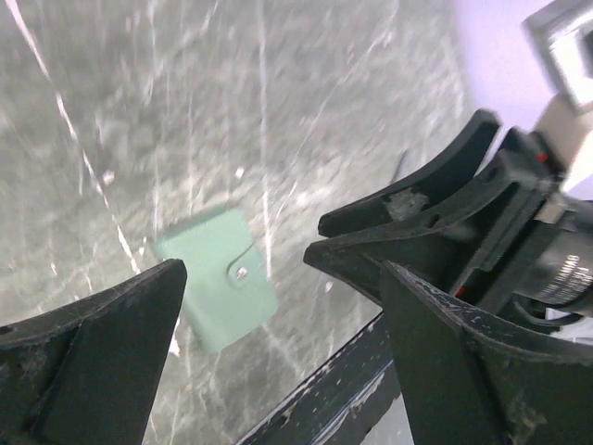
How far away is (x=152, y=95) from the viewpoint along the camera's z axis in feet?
0.956

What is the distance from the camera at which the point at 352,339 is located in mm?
422

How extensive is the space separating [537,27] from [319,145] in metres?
0.266

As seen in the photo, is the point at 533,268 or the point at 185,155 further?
the point at 185,155

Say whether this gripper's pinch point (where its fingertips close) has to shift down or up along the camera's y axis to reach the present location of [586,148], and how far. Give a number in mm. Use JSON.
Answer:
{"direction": "up", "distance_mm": 50}

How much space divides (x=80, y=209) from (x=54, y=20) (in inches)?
5.22

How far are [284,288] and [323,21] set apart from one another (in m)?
0.302

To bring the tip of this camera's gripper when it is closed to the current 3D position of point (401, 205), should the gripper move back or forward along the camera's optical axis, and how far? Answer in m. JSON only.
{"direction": "forward", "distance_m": 0.075}

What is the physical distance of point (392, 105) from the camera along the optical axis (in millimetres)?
484

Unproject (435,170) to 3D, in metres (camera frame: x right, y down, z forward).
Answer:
(0.081, -0.032, 0.209)

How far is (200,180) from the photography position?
31.4cm

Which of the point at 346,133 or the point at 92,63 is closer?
the point at 92,63

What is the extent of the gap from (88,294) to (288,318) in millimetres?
184

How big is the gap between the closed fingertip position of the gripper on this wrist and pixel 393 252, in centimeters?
6.0

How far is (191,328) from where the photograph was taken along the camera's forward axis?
113 millimetres

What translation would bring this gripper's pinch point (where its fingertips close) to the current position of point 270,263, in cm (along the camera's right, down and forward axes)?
(-2.6, 1.9, 20.7)

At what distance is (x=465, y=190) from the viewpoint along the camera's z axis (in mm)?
162

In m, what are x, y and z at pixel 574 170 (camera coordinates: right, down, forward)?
(0.118, -0.023, 0.151)

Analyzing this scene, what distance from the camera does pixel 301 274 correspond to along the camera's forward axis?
1.246 ft

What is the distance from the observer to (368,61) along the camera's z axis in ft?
1.498

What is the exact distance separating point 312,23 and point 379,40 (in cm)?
11.6

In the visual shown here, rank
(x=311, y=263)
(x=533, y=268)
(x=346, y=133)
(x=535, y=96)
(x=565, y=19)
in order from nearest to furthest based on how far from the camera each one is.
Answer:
(x=565, y=19)
(x=533, y=268)
(x=311, y=263)
(x=346, y=133)
(x=535, y=96)

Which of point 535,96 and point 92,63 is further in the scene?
point 535,96

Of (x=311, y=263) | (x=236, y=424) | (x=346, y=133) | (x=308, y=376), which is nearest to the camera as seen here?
(x=311, y=263)

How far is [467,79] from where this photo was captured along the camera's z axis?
0.615 metres

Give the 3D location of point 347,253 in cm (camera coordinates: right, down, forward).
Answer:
(2.8, 1.5, 19.6)

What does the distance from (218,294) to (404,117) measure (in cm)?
35.9
